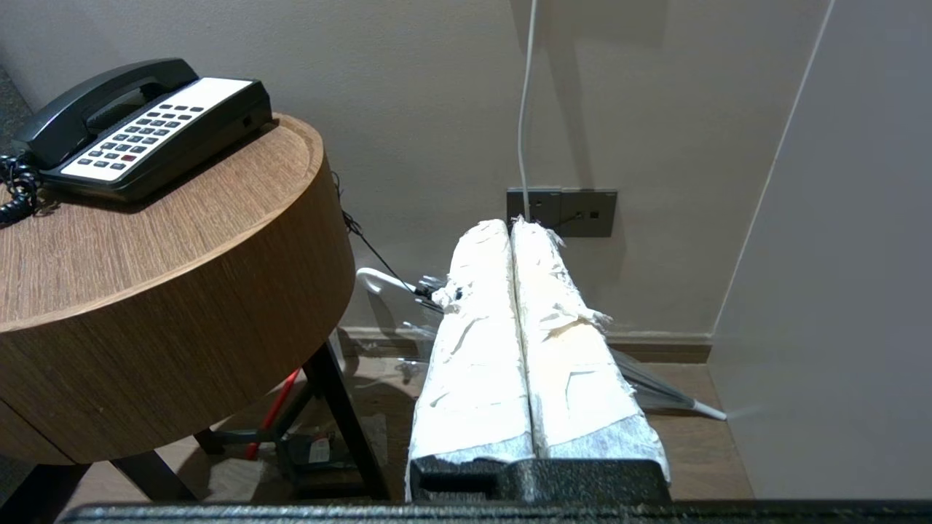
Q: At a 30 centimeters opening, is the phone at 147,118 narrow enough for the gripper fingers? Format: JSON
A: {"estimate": true}
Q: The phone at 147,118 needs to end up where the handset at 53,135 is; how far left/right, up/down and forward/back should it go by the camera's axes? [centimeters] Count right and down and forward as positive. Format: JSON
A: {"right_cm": -5.6, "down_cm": 3.1, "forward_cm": -4.7}
